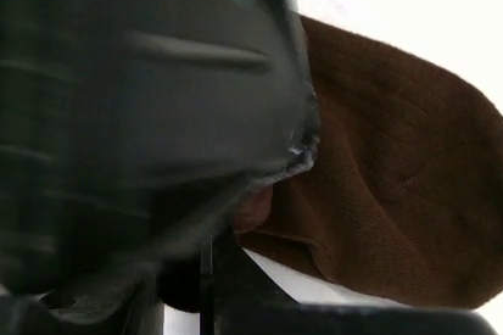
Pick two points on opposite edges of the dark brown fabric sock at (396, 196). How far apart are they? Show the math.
Actual size ≈ 7.3 cm
Edge pixels: (364, 293), (440, 68)
Apparent size = √((440 − 364)² + (293 − 68)²) = 237 px
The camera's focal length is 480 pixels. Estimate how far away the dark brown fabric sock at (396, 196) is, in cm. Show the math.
Distance = focal length × actual size ÷ apparent size = 480 × 7.3 ÷ 237 = 14.8 cm
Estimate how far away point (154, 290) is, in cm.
8.3
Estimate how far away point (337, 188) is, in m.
0.150
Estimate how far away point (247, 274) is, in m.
0.088
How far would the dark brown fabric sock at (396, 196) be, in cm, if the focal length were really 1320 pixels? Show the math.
Distance = focal length × actual size ÷ apparent size = 1320 × 7.3 ÷ 237 = 40.7 cm
